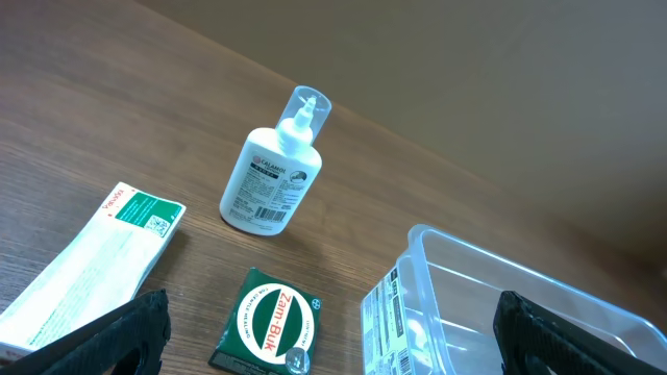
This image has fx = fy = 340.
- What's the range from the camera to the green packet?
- 23.3 centimeters
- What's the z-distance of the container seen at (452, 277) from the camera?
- 29.1 centimeters
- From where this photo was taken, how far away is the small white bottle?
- 25.9 centimeters
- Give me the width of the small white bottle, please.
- 6.0 centimeters
